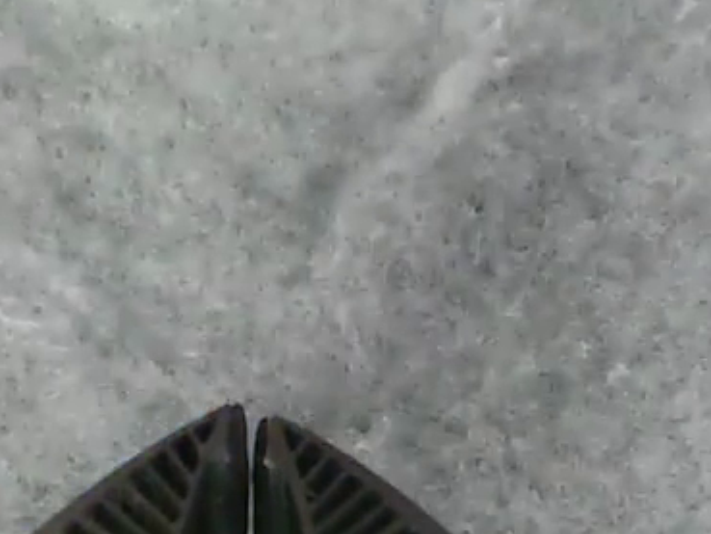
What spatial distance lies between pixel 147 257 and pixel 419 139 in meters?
0.05

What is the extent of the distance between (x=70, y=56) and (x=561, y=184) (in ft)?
0.29

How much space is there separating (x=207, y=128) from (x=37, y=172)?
0.093 ft

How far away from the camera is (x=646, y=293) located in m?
0.16

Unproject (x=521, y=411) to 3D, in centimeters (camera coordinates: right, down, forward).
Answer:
(2.8, 2.5, 15.2)

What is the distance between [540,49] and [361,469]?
88 mm

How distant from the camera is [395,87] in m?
0.15

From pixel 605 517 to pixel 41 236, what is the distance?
0.348ft

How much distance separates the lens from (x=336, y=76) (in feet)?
0.50

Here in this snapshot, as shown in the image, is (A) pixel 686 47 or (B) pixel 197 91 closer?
(B) pixel 197 91

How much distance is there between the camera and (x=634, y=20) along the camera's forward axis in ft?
0.55

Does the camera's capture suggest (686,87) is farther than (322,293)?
Yes

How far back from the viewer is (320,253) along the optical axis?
0.15m

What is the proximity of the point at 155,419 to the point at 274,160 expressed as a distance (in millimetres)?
47

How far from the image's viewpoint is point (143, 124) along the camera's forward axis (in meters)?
0.14

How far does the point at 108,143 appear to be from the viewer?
141mm

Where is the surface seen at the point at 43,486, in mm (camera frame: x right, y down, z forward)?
(-47, 33, 129)

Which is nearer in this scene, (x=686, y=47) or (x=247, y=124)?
(x=247, y=124)

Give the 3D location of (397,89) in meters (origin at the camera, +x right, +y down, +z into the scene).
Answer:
(0.007, -0.031, 0.154)

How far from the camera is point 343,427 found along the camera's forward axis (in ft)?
0.47

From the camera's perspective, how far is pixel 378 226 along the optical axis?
0.15 metres
